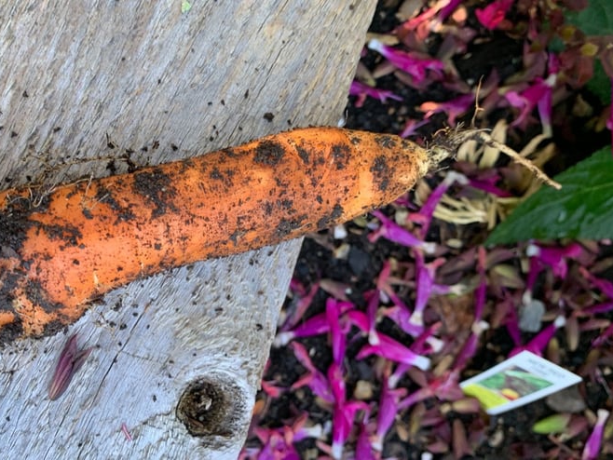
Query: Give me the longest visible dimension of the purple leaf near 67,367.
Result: In the real world, the longest dimension of the purple leaf near 67,367 is about 21mm.
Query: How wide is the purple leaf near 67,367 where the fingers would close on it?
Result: A grasp on the purple leaf near 67,367 requires a jaw opening of about 6mm.
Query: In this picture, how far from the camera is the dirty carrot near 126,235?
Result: The camera is separated from the dirty carrot near 126,235 by 179mm.
